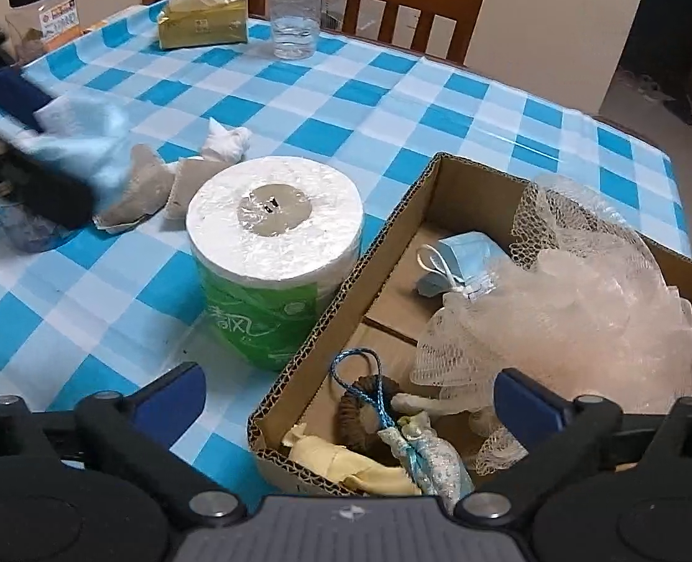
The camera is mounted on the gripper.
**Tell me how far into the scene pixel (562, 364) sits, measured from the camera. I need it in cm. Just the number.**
18.3

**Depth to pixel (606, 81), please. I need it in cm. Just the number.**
167.0

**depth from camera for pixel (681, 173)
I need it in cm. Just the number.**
186.9

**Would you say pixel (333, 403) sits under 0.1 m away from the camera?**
no

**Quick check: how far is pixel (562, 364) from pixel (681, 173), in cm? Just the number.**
241.3

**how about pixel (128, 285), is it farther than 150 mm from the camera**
yes

